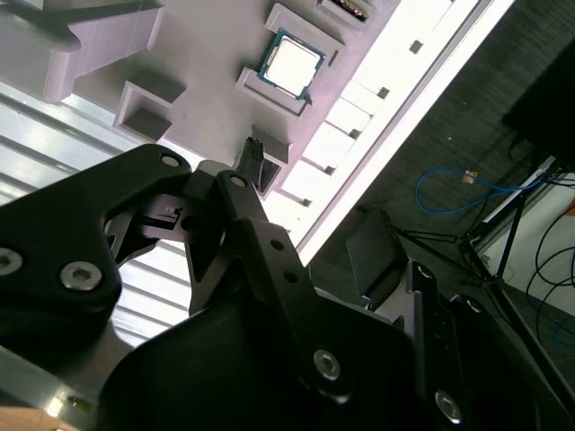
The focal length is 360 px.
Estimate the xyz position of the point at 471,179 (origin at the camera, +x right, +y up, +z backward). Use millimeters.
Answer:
(669, 121, -1282)

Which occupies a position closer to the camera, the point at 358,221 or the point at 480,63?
the point at 480,63

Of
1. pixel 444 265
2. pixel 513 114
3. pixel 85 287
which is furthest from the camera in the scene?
pixel 444 265

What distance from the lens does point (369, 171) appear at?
0.324 m

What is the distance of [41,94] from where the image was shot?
146 mm

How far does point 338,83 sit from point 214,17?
10.2cm

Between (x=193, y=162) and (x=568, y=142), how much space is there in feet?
3.465

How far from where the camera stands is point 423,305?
0.099 m

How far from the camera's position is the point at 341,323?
0.085 m

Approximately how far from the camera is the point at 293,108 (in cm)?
27.7

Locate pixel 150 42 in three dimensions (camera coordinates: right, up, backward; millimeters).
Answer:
(-101, 126, -261)

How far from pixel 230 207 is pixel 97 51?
0.144m

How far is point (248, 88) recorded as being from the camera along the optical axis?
268 mm

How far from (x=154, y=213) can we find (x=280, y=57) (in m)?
0.191

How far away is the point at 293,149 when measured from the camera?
30.7cm

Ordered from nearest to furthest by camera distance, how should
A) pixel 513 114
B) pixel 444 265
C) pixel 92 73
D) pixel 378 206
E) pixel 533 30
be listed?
pixel 92 73, pixel 533 30, pixel 513 114, pixel 378 206, pixel 444 265

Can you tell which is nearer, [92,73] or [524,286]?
[92,73]

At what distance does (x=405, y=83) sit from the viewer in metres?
0.282

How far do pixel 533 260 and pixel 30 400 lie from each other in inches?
62.35

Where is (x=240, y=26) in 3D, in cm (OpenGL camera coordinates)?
(-3.3, 13.4, -25.5)

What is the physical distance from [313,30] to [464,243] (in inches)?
47.97

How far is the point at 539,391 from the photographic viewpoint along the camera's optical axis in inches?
3.55

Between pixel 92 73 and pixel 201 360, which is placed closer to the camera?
pixel 201 360
